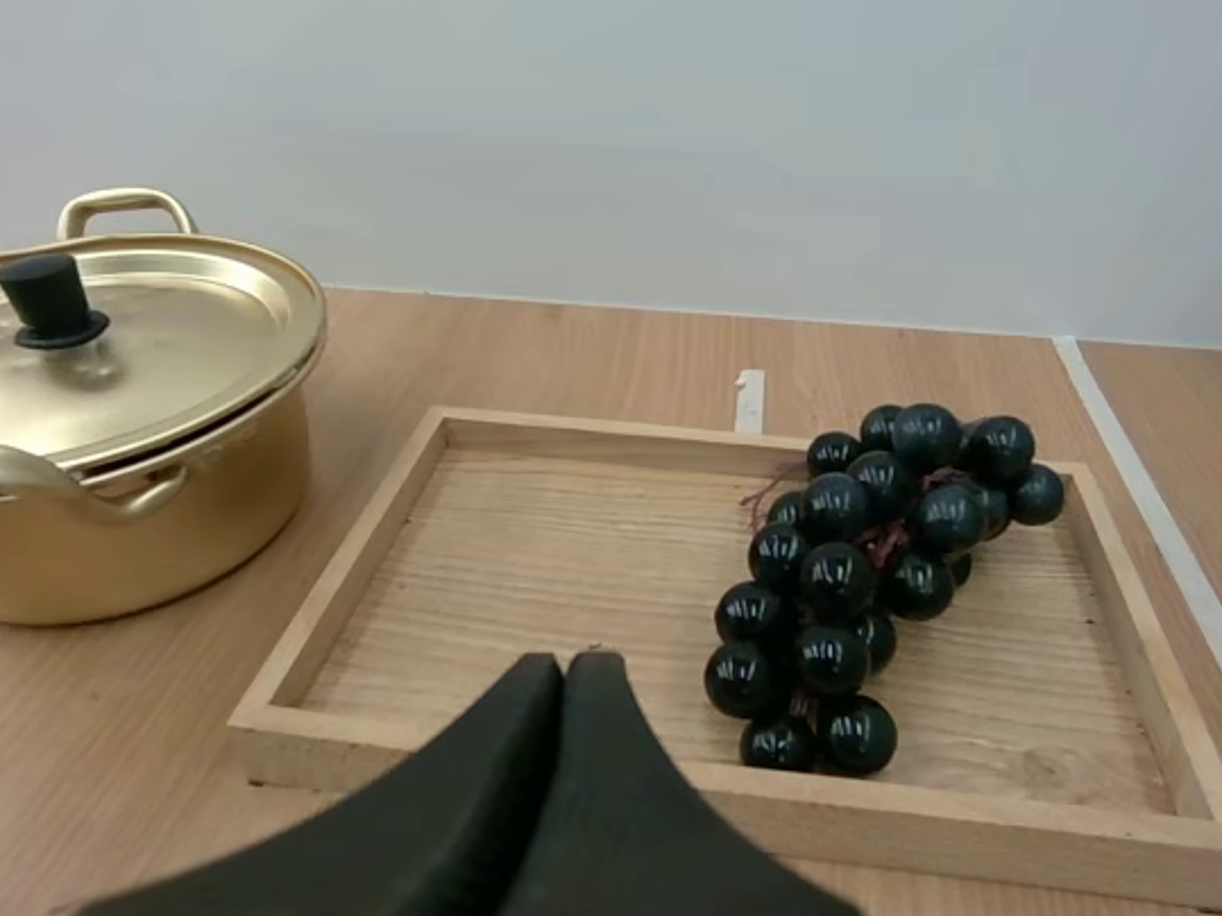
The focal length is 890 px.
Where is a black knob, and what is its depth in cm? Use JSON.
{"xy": [39, 284], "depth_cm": 27.8}
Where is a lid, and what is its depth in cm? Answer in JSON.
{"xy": [89, 352], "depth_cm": 28.6}
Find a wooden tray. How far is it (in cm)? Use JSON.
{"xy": [1057, 762], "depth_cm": 24.5}
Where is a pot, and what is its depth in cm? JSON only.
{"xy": [125, 431], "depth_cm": 25.9}
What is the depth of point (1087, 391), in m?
0.427
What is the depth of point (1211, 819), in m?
0.214
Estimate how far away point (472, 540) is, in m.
0.317
